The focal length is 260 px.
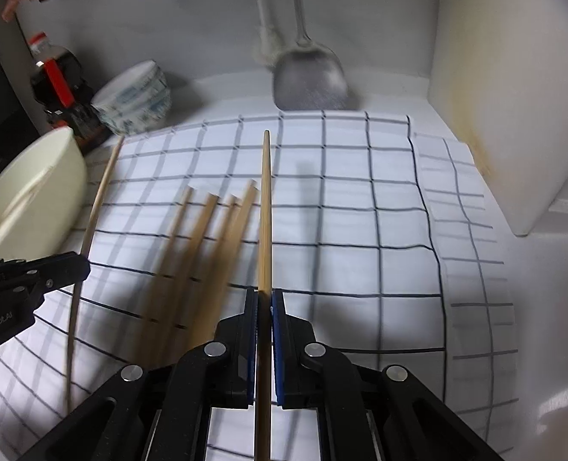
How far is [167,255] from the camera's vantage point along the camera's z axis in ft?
0.69

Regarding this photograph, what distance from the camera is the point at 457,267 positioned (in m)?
0.18

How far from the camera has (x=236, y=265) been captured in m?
0.20

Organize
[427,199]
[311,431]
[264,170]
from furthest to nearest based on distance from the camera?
[427,199]
[264,170]
[311,431]

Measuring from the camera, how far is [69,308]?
18.4 centimetres

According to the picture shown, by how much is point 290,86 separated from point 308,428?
0.33 m

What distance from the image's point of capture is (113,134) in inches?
15.46

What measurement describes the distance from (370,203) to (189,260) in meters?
0.16

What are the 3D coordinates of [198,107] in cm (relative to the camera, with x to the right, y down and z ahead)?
(-14.0, -20.7, 38.9)

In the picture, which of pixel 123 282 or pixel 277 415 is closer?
pixel 277 415

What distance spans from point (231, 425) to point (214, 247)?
0.451 ft

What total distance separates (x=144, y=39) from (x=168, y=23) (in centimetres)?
5.2

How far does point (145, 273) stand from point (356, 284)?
0.17m

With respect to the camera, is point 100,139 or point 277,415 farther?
point 100,139

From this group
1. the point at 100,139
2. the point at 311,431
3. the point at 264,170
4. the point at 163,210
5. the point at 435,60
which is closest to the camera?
the point at 311,431

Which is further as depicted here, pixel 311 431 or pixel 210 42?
pixel 210 42

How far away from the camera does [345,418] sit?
1.93 inches

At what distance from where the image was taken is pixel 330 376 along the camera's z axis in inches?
2.55

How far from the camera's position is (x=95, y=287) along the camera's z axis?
0.20 metres

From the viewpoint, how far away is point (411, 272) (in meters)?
0.18

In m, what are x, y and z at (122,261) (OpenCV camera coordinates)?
(-0.151, 0.028, 0.213)

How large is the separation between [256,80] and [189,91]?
11.7cm

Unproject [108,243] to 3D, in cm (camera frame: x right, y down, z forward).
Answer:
(-18.1, 1.2, 22.9)
